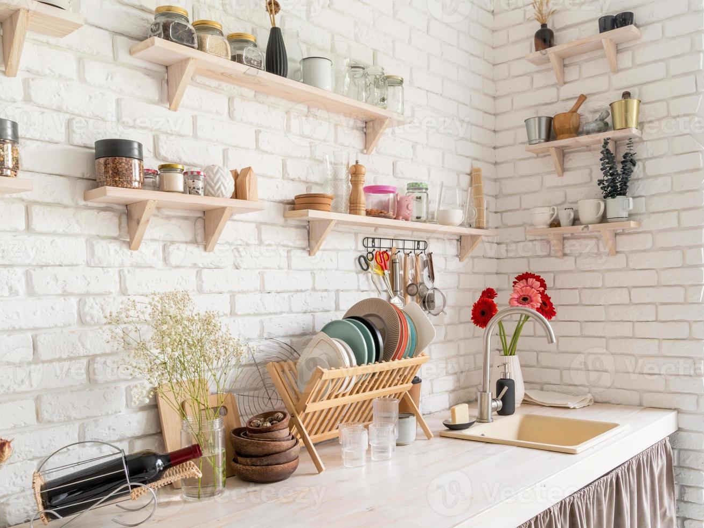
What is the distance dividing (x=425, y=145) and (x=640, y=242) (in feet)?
3.18

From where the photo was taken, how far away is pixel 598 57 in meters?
2.75

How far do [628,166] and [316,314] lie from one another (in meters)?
1.43

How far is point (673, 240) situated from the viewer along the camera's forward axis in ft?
8.28

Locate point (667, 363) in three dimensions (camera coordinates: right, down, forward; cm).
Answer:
(127, 40, 254)

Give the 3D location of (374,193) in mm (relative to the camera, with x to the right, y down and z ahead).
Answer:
(79, -253, 2258)

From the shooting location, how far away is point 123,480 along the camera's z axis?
136 centimetres

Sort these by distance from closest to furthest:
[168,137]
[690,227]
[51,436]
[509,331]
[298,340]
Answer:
1. [51,436]
2. [168,137]
3. [298,340]
4. [690,227]
5. [509,331]

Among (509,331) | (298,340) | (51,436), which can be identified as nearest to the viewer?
(51,436)

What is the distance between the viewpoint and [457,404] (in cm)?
277

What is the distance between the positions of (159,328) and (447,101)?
69.1 inches

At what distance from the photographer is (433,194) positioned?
2.52 m

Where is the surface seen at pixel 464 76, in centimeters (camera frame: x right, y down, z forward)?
(51, -86, 287)

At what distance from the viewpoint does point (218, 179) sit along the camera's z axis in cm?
168

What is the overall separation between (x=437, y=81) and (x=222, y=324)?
151 centimetres

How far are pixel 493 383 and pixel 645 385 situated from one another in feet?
1.99

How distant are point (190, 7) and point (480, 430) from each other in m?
1.66

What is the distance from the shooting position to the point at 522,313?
7.60 ft

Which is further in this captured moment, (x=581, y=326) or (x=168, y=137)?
(x=581, y=326)

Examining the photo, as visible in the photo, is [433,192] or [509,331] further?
[509,331]

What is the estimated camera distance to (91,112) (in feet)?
5.11

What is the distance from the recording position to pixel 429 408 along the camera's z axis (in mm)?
2570

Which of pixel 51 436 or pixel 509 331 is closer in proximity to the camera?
pixel 51 436
